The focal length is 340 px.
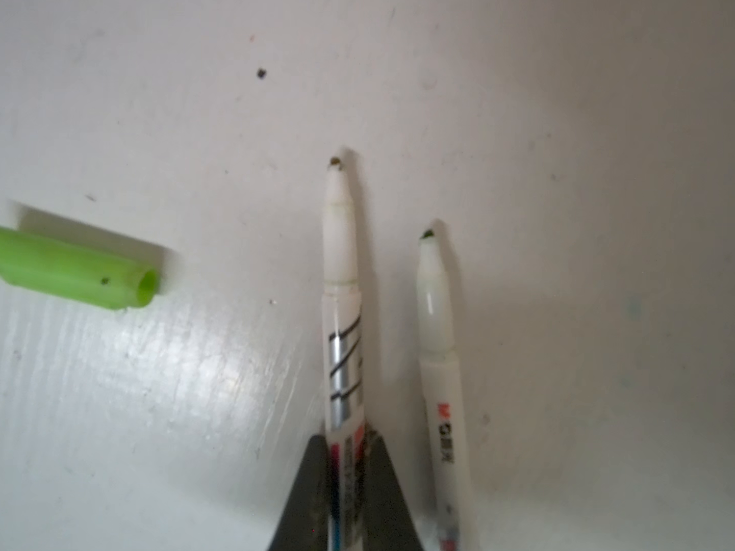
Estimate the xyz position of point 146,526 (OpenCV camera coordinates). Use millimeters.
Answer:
(-65, 68, 99)

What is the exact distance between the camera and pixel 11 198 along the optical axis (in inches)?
3.20

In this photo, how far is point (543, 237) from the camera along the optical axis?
93 millimetres

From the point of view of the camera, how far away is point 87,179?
0.082 metres

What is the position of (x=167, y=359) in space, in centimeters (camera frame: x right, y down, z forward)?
(-5.5, 2.1, 9.1)

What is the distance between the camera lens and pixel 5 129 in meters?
0.079

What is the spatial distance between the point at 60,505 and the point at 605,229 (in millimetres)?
167

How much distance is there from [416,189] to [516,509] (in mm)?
91

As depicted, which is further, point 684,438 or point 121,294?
point 684,438

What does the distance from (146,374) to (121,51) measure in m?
0.078

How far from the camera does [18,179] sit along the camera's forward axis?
81mm

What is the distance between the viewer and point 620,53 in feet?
0.287

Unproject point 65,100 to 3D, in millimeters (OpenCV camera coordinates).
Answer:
(-76, -41, 78)

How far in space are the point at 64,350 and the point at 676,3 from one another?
0.178 meters

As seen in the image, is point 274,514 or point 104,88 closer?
point 104,88

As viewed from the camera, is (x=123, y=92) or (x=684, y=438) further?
(x=684, y=438)

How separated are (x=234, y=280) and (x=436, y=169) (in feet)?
0.195

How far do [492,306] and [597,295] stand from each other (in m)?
0.028

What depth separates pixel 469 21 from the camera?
8.4 cm

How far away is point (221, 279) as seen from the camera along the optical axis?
0.089 metres

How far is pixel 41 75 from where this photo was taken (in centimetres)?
7.7
